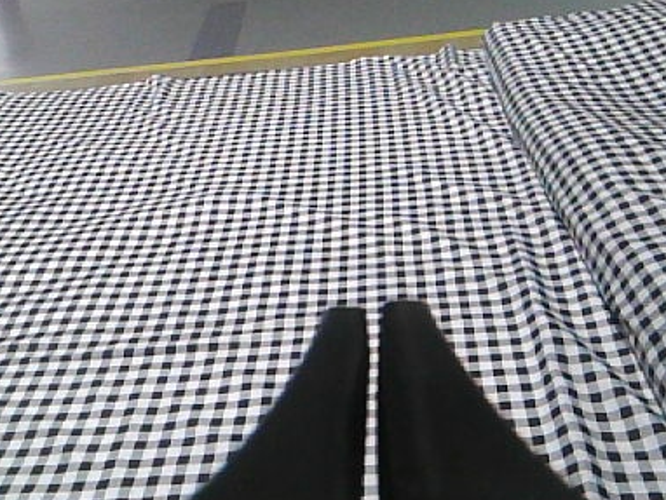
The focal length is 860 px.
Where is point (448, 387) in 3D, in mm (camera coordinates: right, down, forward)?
(13, 15, 96)

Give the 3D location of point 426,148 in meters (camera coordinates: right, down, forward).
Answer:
(0.125, -0.136, 1.158)

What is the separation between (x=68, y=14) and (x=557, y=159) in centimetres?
328.0

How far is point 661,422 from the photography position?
27.43 inches

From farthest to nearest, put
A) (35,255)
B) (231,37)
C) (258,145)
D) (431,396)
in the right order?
(231,37)
(258,145)
(35,255)
(431,396)

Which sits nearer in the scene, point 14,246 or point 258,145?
point 14,246

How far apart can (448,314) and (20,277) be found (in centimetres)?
49.6

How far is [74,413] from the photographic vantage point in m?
0.81

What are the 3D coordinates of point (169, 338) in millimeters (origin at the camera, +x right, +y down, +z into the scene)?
(-160, 86, 882)

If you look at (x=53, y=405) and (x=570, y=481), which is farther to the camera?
(x=53, y=405)

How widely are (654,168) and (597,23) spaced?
471 millimetres

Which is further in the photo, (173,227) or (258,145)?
(258,145)

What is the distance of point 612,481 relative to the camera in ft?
2.18

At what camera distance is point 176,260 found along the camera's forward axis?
100.3 cm

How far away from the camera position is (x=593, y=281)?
2.793ft

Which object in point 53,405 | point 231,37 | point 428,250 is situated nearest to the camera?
point 53,405

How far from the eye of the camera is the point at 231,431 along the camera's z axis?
0.76 metres

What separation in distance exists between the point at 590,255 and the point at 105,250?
0.56m

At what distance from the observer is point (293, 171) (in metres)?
1.15

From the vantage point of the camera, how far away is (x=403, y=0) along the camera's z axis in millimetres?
3412

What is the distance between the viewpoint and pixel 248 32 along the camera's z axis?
3.26 m

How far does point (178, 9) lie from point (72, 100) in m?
2.28

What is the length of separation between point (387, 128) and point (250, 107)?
254mm
